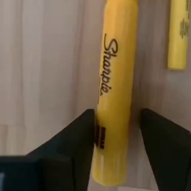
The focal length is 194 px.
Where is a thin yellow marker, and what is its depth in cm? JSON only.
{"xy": [179, 24], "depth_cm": 9.4}
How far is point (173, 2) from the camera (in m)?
0.095
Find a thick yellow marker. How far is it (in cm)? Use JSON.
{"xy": [117, 65], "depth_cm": 8.9}
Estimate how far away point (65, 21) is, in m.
0.105
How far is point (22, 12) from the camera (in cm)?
10.6
